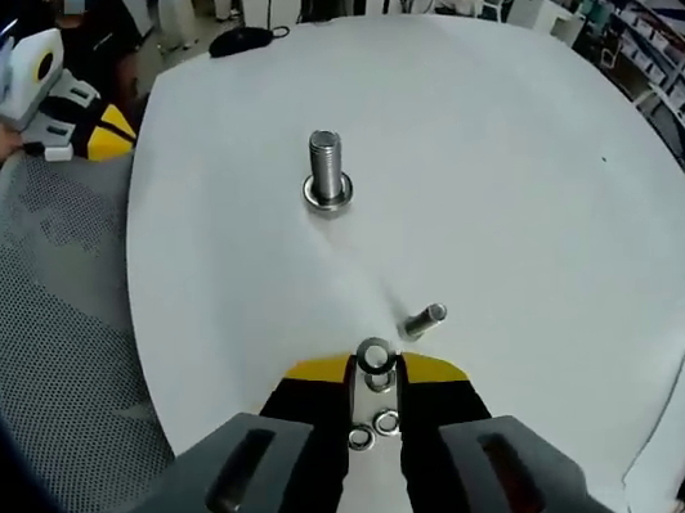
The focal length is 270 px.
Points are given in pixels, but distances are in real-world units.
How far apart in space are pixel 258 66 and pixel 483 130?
0.314 m

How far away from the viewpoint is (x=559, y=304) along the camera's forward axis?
172 millimetres

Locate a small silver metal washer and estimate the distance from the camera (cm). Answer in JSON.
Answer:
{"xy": [375, 358], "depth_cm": 12.7}

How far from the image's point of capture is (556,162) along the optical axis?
229mm

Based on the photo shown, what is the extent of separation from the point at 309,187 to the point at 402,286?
9.9cm

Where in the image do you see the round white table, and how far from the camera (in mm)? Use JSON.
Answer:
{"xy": [556, 185], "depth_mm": 217}

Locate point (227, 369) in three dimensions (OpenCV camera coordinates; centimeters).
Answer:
(-8.0, 7.9, 16.3)

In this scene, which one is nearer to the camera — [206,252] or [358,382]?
[358,382]

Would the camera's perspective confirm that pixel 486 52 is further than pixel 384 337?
Yes

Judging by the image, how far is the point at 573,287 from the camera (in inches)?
6.92

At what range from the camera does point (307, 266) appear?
19.1 centimetres

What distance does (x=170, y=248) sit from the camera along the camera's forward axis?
197mm

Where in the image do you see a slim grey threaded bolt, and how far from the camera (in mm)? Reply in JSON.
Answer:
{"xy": [424, 318], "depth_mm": 130}

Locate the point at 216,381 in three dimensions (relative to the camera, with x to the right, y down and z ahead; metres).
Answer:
(-0.088, 0.088, 0.160)

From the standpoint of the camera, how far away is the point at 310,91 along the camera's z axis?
0.268 metres

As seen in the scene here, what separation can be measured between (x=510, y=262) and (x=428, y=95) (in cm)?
21.3

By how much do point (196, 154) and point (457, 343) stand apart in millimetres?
290

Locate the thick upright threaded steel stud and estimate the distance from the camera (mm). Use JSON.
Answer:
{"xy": [326, 169], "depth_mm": 165}

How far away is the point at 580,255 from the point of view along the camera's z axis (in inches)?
7.35

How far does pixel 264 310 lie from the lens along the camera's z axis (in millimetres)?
179

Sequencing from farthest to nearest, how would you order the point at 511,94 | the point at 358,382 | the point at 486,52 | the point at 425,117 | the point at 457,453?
1. the point at 486,52
2. the point at 511,94
3. the point at 425,117
4. the point at 358,382
5. the point at 457,453
